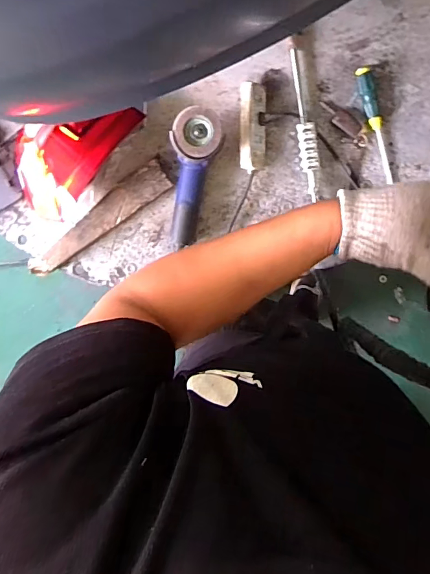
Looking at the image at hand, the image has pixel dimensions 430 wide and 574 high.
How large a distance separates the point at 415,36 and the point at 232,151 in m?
0.445

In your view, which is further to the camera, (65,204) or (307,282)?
(307,282)

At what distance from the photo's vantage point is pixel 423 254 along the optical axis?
363mm

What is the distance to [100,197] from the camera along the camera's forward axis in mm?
980

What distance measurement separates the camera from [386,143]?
0.923 meters

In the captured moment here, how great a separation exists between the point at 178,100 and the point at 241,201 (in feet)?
0.852

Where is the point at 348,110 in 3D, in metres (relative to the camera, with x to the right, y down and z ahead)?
(0.285, -0.378, 0.917)

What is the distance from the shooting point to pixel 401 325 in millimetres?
1506

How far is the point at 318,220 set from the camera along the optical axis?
393 millimetres

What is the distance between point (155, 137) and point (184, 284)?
65.4 cm

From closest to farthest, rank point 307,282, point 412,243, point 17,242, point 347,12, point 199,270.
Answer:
point 412,243 < point 199,270 < point 347,12 < point 17,242 < point 307,282

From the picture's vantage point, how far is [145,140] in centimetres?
96.0

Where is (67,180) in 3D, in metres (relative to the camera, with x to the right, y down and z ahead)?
(-0.318, -0.229, 0.922)

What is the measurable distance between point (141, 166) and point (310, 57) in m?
0.427

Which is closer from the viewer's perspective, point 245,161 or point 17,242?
point 245,161

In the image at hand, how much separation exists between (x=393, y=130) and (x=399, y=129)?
0.014 m

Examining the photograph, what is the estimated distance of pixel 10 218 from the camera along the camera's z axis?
1000mm

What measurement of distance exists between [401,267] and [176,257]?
206 mm

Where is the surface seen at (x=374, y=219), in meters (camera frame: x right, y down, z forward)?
(0.139, -0.058, 0.372)

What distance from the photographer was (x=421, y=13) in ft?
2.933

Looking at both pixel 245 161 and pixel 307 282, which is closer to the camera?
pixel 245 161

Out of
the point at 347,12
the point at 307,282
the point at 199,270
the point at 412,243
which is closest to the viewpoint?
the point at 412,243

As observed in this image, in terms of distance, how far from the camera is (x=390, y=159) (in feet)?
3.052
